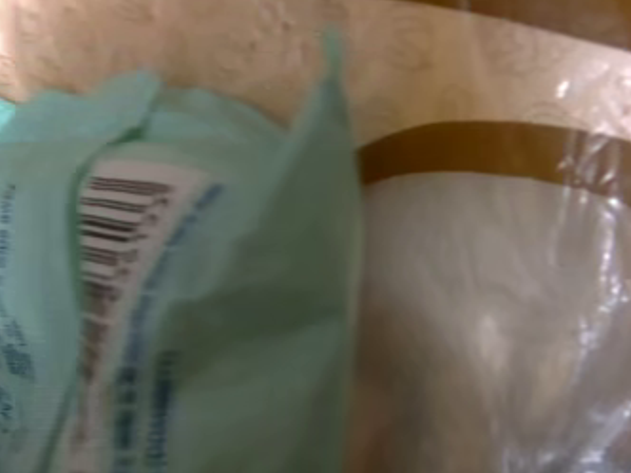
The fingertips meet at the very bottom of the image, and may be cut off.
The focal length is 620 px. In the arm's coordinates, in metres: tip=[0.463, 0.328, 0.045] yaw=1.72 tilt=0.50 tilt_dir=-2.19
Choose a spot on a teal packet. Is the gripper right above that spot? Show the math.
Teal packet: at (137, 232)
Going straight down, the gripper lands at: (254, 460)
Gap right in the picture ≈ -0.005 m
Gap up in the picture ≈ 0.037 m
Picture right, in the arm's axes = (cos(yaw), sin(yaw)) = (cos(1.72), sin(1.72)) = (-0.149, 0.989)
Picture up, in the arm's axes = (-sin(yaw), cos(yaw)) = (-0.989, -0.149)
Move = gap right · picture right + gap up · picture up = -0.005 · (-0.149, 0.989) + 0.037 · (-0.989, -0.149) = (-0.036, -0.010) m
Target = tip + move = (0.463, 0.328) + (-0.036, -0.010) = (0.427, 0.318) m
Length of the move = √((-0.036)² + (-0.010)²) = 0.037 m
Lined up (within 0.02 m)? 0.037 ≥ 0.02, so no
